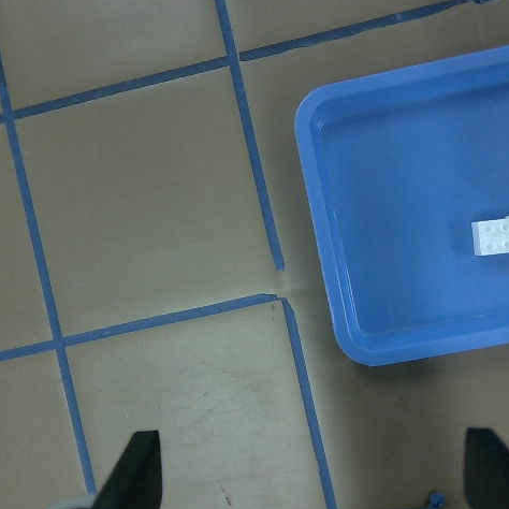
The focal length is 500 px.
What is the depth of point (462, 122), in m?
0.48
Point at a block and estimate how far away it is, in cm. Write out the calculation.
Position in the image: (494, 235)
Edges: (492, 221), (496, 254)
Apparent size = √((496 - 492)² + (254 - 221)²) = 33 px
Real size ≈ 3.1 cm
Distance = focal length × real size / apparent size = 500 × 3.1 / 33 = 47.0 cm
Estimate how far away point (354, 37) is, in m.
0.49
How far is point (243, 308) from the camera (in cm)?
50.3
